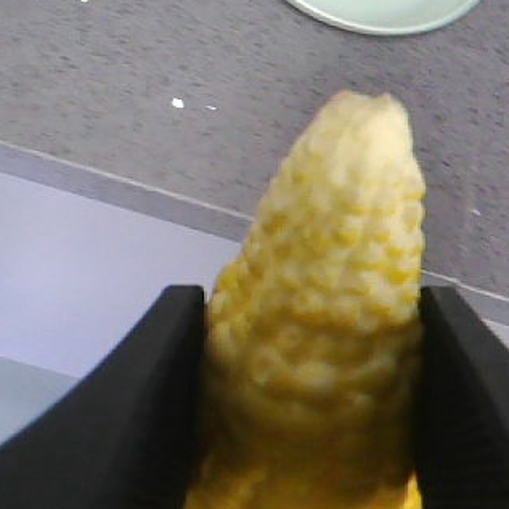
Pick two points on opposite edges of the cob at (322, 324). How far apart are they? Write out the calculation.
True size ≈ 2.9 cm
Edges: (207, 323), (419, 326)
Apparent size = √((419 - 207)² + (326 - 323)²) = 212 px
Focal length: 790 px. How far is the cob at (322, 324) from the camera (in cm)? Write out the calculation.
Distance = focal length × true size / apparent size = 790 × 2.9 / 212 = 10.8 cm
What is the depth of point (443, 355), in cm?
9.9
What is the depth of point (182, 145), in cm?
46.6
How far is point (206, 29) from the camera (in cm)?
50.5
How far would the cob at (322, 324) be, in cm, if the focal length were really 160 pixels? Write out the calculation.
Distance = focal length × true size / apparent size = 160 × 2.9 / 212 = 2.2 cm
